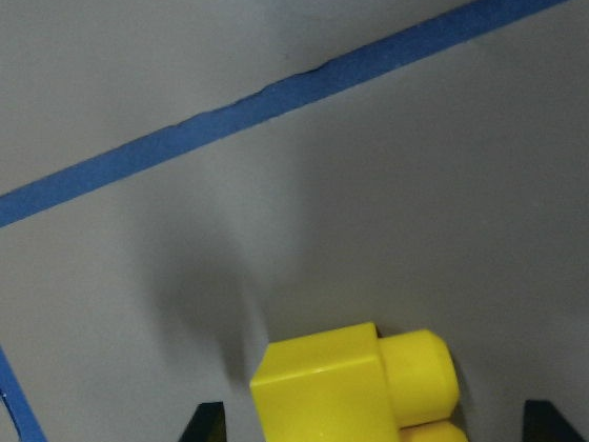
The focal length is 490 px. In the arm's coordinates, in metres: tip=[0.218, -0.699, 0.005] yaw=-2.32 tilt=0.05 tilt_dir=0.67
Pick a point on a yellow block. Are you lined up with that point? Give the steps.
Yellow block: at (337, 409)
Spot straight below the gripper: (377, 407)
Offset right in the image ≈ -0.012 m
Offset up in the image ≈ 0.010 m
Image right, in the arm's axes = (cos(yaw), sin(yaw)) = (cos(-2.32), sin(-2.32)) = (-0.681, -0.732)
Image up, in the arm's axes = (-sin(yaw), cos(yaw)) = (0.732, -0.681)
Move = offset right * image right + offset up * image up = -0.012 * (-0.681, -0.732) + 0.010 * (0.732, -0.681) = (0.015, 0.002) m
Target = tip + move = (0.218, -0.699) + (0.015, 0.002) = (0.233, -0.697) m
Distance to move = sqrt(0.015^2 + 0.002^2) = 0.015 m
Lined up (within 0.02 m)? 0.015 < 0.02, so yes
